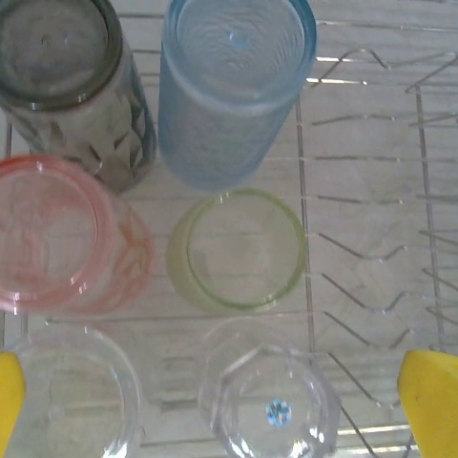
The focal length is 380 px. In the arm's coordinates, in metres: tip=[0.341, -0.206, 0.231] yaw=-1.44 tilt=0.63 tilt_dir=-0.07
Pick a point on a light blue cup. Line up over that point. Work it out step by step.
Light blue cup: at (239, 56)
Spot straight below the gripper: (170, 317)
Error right in the picture ≈ 0.019 m
Error up in the picture ≈ 0.115 m
Picture right, in the arm's axes = (cos(yaw), sin(yaw)) = (cos(-1.44), sin(-1.44)) = (0.130, -0.991)
Picture up, in the arm's axes = (-sin(yaw), cos(yaw)) = (0.991, 0.130)
Move = error right * picture right + error up * picture up = 0.019 * (0.130, -0.991) + 0.115 * (0.991, 0.130) = (0.116, -0.004) m
New position = tip + move = (0.341, -0.206) + (0.116, -0.004) = (0.457, -0.210) m
Distance to move = sqrt(0.116^2 + (-0.004)^2) = 0.116 m
Lined up already (within 0.02 m)? 0.116 >= 0.02, so no
